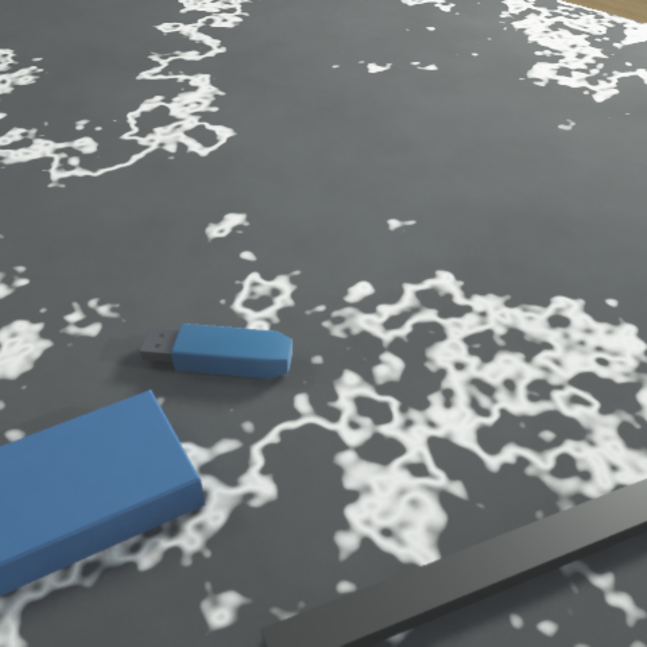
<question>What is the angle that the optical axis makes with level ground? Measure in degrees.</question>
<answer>around 42 deg</answer>
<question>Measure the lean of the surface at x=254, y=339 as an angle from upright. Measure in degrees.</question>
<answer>around 90 deg</answer>
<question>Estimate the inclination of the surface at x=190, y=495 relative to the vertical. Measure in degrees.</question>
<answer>around 0 deg</answer>
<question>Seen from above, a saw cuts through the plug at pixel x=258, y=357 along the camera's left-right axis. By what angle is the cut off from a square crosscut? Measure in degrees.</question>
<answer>around 83 deg</answer>
